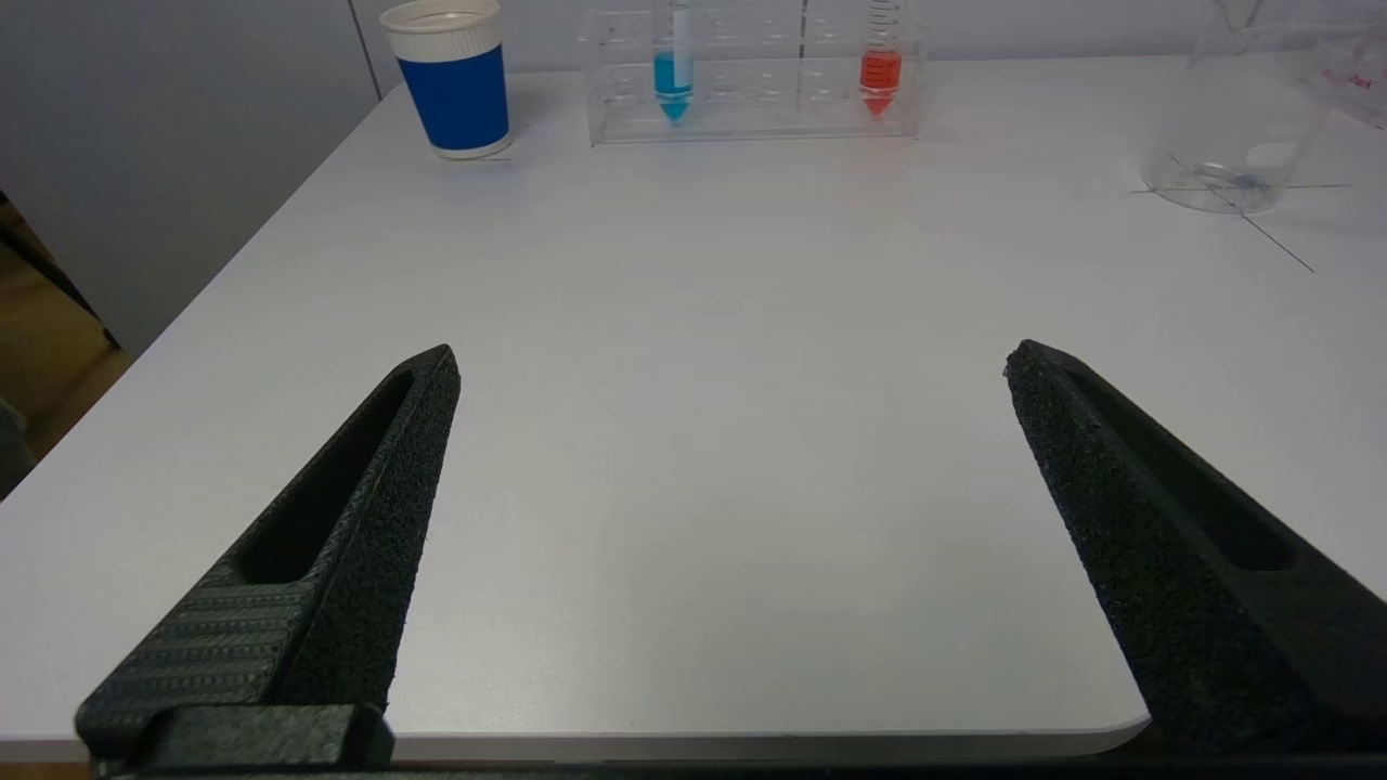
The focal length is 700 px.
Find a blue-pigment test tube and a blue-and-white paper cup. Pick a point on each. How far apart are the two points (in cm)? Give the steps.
Blue-pigment test tube: at (676, 72), depth ≈ 50.2 cm
Blue-and-white paper cup: at (474, 126), depth ≈ 48.5 cm
Difference across the image ≈ 14.8 cm
Depth difference = 50.2 - 48.5 = 1.7 cm
Total distance = √(difference across the image² + depth difference²) = √(14.8² + 1.7²) = 14.9 cm
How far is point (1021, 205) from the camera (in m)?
0.430
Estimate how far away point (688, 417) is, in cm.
30.1
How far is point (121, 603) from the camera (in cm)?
24.1
